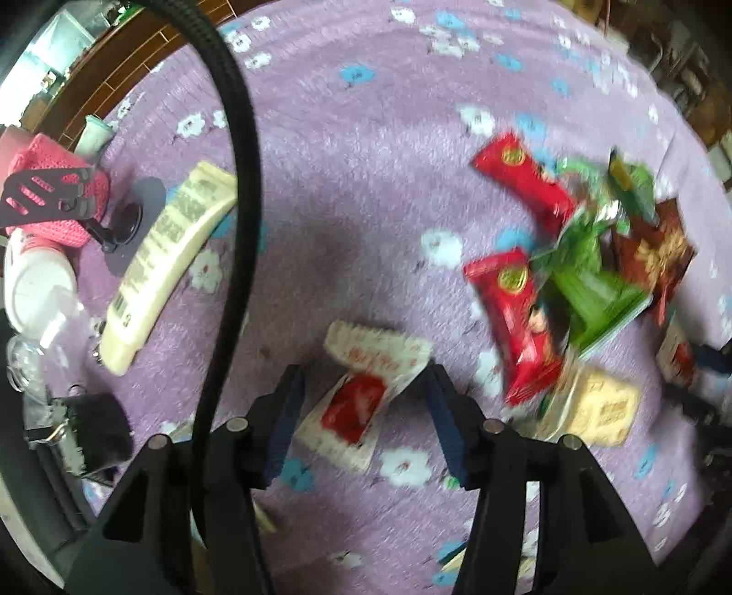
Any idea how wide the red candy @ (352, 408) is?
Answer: 0.019 m
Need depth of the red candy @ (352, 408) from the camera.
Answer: 0.120 m
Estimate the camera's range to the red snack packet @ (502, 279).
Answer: 0.121 m
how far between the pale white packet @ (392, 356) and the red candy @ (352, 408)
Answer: 0.030 m
